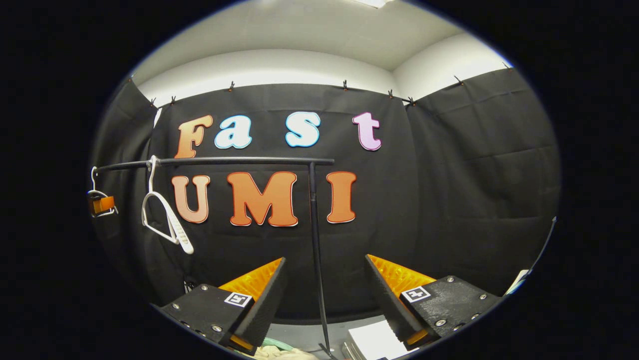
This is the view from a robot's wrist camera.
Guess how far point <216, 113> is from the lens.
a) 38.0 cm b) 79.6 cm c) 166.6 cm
b) 79.6 cm
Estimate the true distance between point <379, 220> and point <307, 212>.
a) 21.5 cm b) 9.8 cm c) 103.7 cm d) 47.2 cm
d) 47.2 cm
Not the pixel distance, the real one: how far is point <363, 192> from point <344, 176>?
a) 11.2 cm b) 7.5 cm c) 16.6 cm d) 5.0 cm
c) 16.6 cm
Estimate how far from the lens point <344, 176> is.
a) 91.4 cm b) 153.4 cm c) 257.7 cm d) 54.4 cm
a) 91.4 cm
